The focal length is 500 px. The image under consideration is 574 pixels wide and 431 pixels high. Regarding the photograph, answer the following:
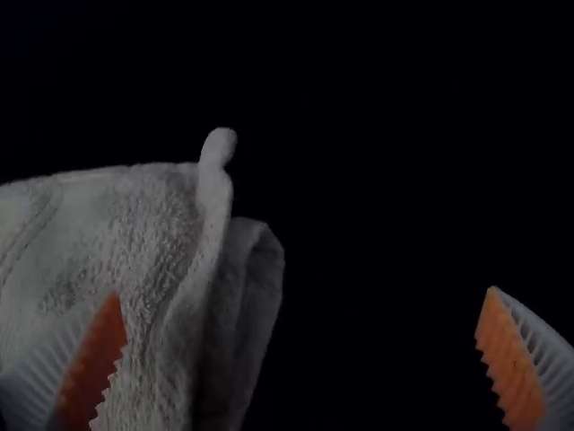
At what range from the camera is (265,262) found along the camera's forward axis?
6.54 inches

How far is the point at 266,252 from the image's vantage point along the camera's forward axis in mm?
167
